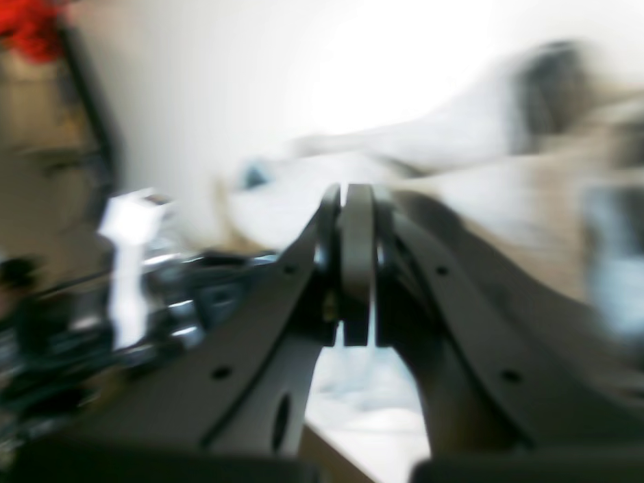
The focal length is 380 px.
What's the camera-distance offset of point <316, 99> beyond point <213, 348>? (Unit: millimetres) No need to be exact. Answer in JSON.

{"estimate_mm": 194}

